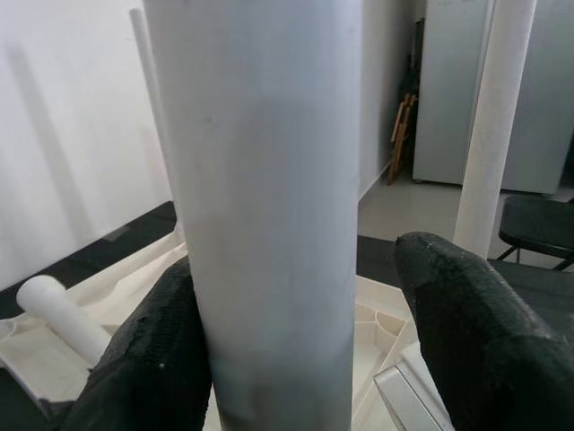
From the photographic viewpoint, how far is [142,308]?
7.0 cm

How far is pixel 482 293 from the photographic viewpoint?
6.6 cm

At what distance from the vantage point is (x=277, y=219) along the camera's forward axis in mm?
61

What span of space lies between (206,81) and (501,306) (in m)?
0.061

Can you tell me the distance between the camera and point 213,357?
7.3 centimetres

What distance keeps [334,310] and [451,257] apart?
0.028 metres

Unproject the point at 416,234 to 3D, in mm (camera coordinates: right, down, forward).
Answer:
(32, 6, 94)

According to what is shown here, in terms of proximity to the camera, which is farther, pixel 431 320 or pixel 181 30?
pixel 431 320

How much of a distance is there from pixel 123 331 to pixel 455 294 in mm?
61

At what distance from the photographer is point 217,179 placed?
0.060m

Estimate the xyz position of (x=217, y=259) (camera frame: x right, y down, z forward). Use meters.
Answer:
(-0.013, 0.008, 0.064)

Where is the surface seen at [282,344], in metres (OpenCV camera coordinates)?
(-0.001, 0.024, 0.067)

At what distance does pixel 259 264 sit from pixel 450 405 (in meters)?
0.044

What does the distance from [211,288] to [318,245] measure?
0.021 meters

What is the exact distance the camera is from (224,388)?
0.241 ft

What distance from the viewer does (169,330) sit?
6.5cm

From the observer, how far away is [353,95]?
62 millimetres

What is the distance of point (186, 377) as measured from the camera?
6.5cm

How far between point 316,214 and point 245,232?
1.2 cm
